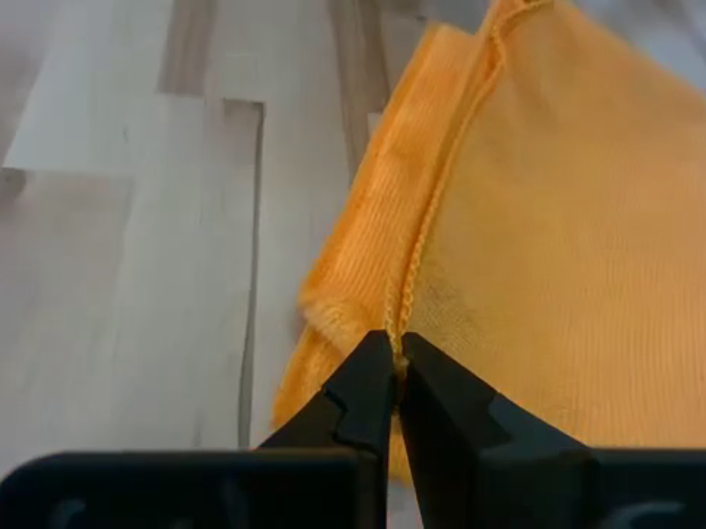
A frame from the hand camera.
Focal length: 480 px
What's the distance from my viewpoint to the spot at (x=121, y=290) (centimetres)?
14.6 cm
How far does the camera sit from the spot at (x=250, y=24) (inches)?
8.6 in
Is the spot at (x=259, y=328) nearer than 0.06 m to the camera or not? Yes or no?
no
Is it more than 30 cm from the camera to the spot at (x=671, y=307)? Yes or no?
no
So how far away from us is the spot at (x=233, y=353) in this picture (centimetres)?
14.3 cm
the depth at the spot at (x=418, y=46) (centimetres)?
22.0 cm
